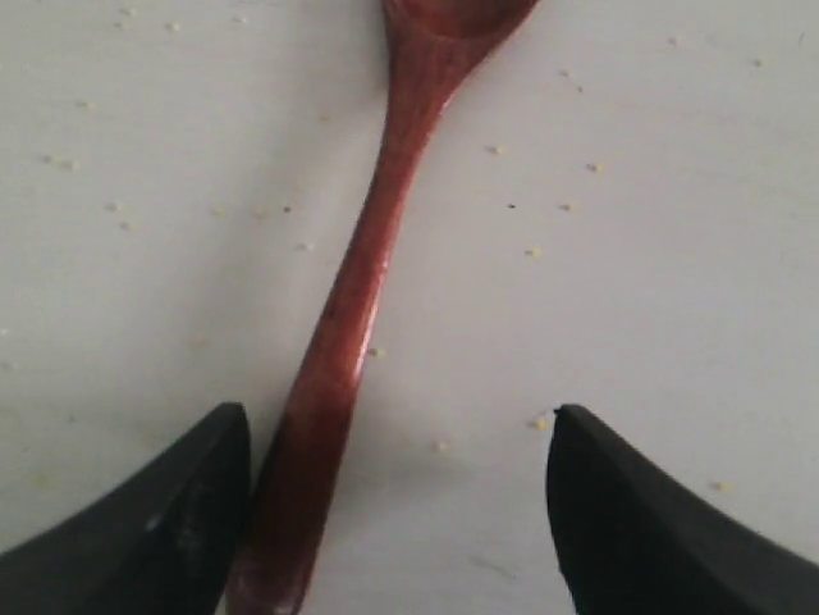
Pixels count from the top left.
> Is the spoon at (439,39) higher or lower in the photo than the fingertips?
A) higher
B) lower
A
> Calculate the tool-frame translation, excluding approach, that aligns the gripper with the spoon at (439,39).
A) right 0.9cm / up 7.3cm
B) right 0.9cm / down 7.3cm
A
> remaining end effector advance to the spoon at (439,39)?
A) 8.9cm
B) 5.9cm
B
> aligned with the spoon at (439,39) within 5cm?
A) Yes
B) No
B
